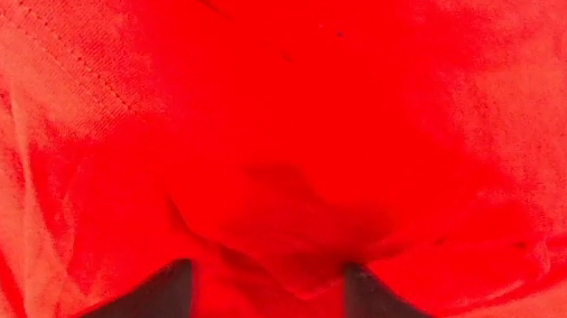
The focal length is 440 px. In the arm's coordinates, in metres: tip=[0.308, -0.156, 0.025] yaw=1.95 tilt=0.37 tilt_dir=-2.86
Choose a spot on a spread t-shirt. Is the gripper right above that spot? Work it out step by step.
Spread t-shirt: pixel (269, 116)
Spot straight below the gripper: (265, 255)
Error right in the image ~ 0.002 m
Error up in the image ~ 0.050 m
Image right, in the arm's axes = (cos(yaw), sin(yaw)) = (cos(1.95), sin(1.95)) = (-0.370, 0.929)
Image up, in the arm's axes = (-sin(yaw), cos(yaw)) = (-0.929, -0.370)
Move = error right * image right + error up * image up = 0.002 * (-0.370, 0.929) + 0.050 * (-0.929, -0.370) = (-0.047, -0.017) m
Target = tip + move = (0.308, -0.156) + (-0.047, -0.017) = (0.261, -0.173) m
Length of the move = sqrt((-0.047)**2 + (-0.017)**2) = 0.050 m
Lined up (within 0.02 m)? 0.050 >= 0.02, so no
